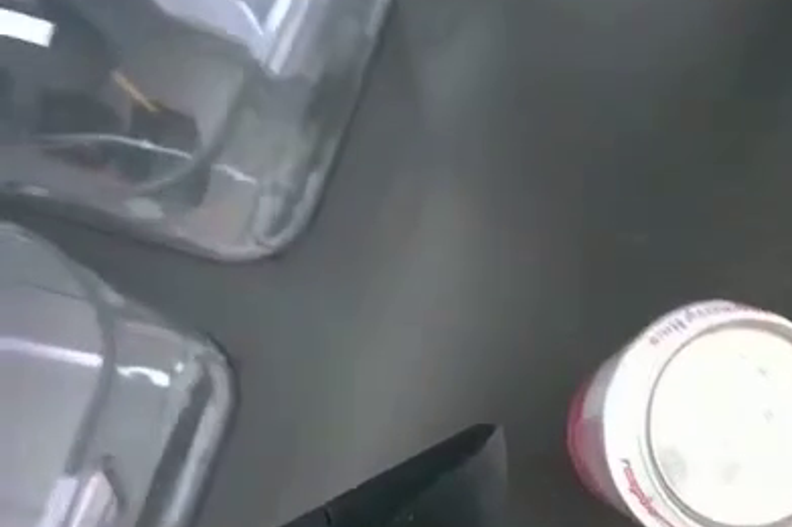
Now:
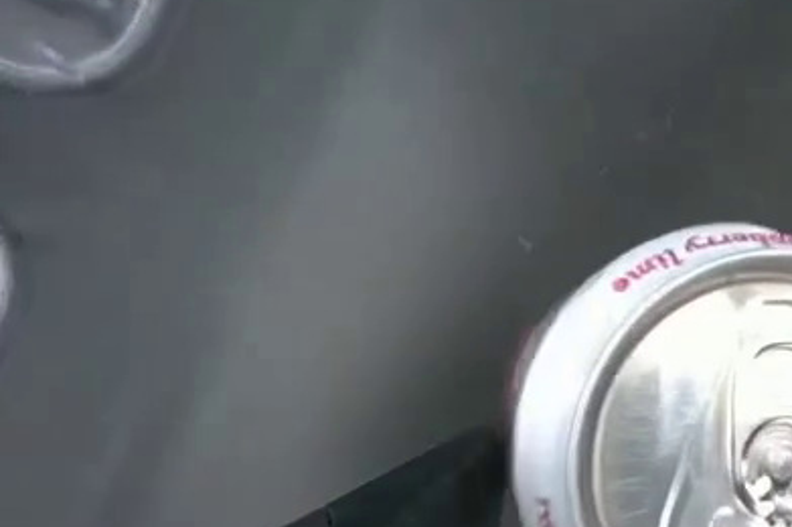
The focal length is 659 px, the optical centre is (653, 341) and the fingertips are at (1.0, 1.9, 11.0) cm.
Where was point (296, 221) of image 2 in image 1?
[406, 325]
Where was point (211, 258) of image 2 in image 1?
[353, 357]
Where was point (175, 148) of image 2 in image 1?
[327, 288]
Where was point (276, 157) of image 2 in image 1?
[391, 284]
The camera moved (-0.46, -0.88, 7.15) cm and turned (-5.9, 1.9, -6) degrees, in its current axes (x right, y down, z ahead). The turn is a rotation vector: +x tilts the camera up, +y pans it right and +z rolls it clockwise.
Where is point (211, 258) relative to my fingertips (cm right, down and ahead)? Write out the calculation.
Same point in image 1: (353, 357)
Lens distortion: small
Without the rotation = (353, 357) rotated by (5.9, -1.9, 6) degrees = (328, 256)
Parallax in x = 328 - 211 = 117 px
Pixels from centre = 328 - 653 = -325 px
Depth = (focal length × move right - pixels from centre × move ahead) / parallax = (659 × (-0.46) - (-325) × 7.15) / 117 = (-303.14 - (-2323.75)) / 117 = 2020.61 / 117 = 17.3 cm
Right of the camera = (x - centre x) × depth / focal length = (211 - 653) × 17.3 / 659 = -11.6 cm
Down from the camera = (y - centre y) × depth / focal length = (258 - 341) × 17.3 / 659 = -2.2 cm
Offset = (right, down, depth) - fingertips = (-11.6, -2.2, 17.3) - (1.0, 1.9, 11.0) = (-12.6, -4.1, 6.3) cm
Would the fingertips close on that exact spot? no
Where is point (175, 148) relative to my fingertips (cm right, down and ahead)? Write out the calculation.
Same point in image 1: (327, 288)
Lens distortion: small
Without the rotation = (327, 288) rotated by (5.9, -1.9, 6) degrees = (305, 181)
Parallax in x = 305 - 175 = 130 px
Pixels from centre = 305 - 653 = -348 px
Depth = (focal length × move right - pixels from centre × move ahead) / parallax = (659 × (-0.46) - (-348) × 7.15) / 130 = (-303.14 - (-2488.2)) / 130 = 2185.06 / 130 = 16.8 cm
Right of the camera ≈ -12.4 cm
Down from the camera ≈ -5.0 cm
Offset = (right, down, depth) - fingertips = (-12.4, -5.0, 16.8) - (1.0, 1.9, 11.0) = (-13.4, -6.9, 5.8) cm
Would the fingertips close on that exact spot? no
